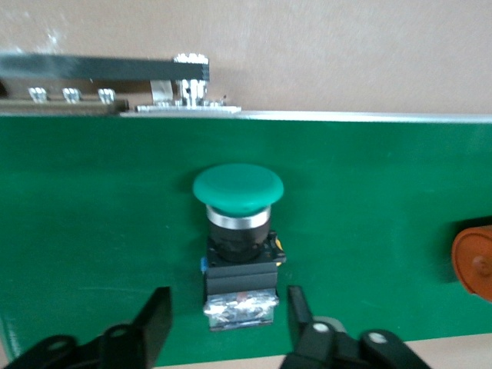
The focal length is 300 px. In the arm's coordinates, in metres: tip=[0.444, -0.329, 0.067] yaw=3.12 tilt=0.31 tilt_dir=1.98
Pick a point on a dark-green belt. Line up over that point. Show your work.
Dark-green belt: pixel (92, 192)
Spot straight below the gripper: (229, 300)
Offset right in the picture ≈ -0.061 m
Offset up in the picture ≈ 0.066 m
Picture right, in the arm's axes = (cos(yaw), sin(yaw)) = (cos(3.12), sin(3.12)) = (-1.000, 0.022)
Picture up, in the arm's axes = (-sin(yaw), cos(yaw)) = (-0.022, -1.000)
Move = offset right × picture right + offset up × picture up = -0.061 × (-1.000, 0.022) + 0.066 × (-0.022, -1.000) = (0.060, -0.067) m
Target = tip + move = (0.444, -0.329) + (0.060, -0.067) = (0.504, -0.396) m
Distance to move = √(0.060² + (-0.067)²) = 0.090 m
Already lined up (within 0.02 m)? 0.090 ≥ 0.02, so no
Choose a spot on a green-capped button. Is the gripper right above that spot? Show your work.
Green-capped button: pixel (236, 192)
Spot straight below the gripper: (229, 300)
Offset right in the picture ≈ 0.005 m
Offset up in the picture ≈ 0.069 m
Picture right, in the arm's axes = (cos(yaw), sin(yaw)) = (cos(3.12), sin(3.12)) = (-1.000, 0.022)
Picture up, in the arm's axes = (-sin(yaw), cos(yaw)) = (-0.022, -1.000)
Move = offset right × picture right + offset up × picture up = 0.005 × (-1.000, 0.022) + 0.069 × (-0.022, -1.000) = (-0.007, -0.069) m
Target = tip + move = (0.444, -0.329) + (-0.007, -0.069) = (0.437, -0.398) m
Distance to move = √((-0.007)² + (-0.069)²) = 0.069 m
Lined up (within 0.02 m)? 0.069 ≥ 0.02, so no
